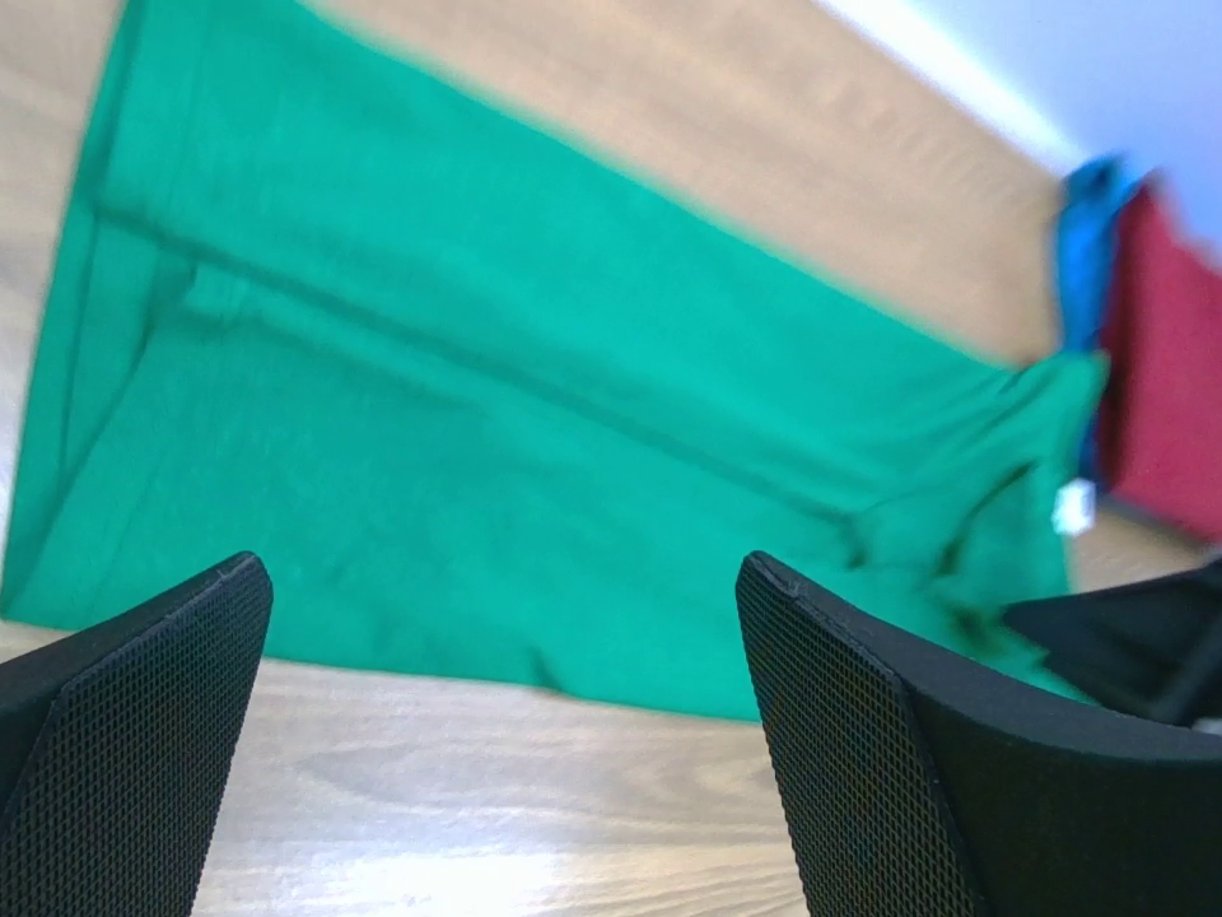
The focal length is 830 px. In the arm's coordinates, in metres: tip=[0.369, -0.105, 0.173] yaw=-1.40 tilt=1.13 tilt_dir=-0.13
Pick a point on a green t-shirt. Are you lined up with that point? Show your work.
Green t-shirt: at (479, 441)
Where the gripper would land if it went straight down: (272, 595)
Offset right in the picture ≈ 0.077 m
Offset up in the picture ≈ 0.061 m
Picture right, in the arm's axes = (cos(yaw), sin(yaw)) = (cos(-1.40), sin(-1.40)) = (0.170, -0.985)
Picture up, in the arm's axes = (-sin(yaw), cos(yaw)) = (0.985, 0.170)
Move = offset right × picture right + offset up × picture up = 0.077 × (0.170, -0.985) + 0.061 × (0.985, 0.170) = (0.073, -0.065) m
Goal = tip + move = (0.369, -0.105) + (0.073, -0.065) = (0.442, -0.170) m
Length of the move = √(0.073² + (-0.065)²) = 0.098 m
Lined up (within 0.02 m)? 0.098 ≥ 0.02, so no
